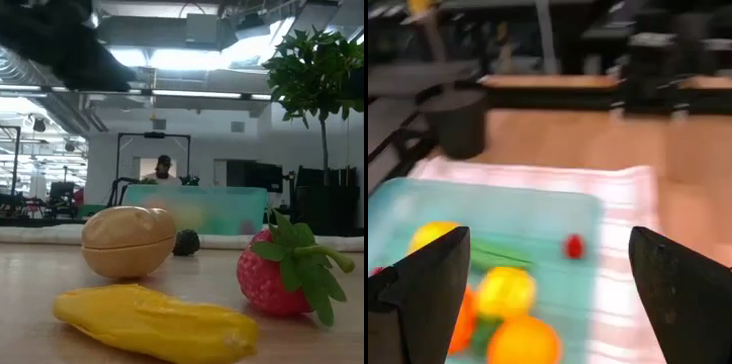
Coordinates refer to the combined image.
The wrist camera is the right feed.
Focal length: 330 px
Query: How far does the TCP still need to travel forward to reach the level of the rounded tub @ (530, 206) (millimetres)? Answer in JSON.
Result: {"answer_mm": 295}
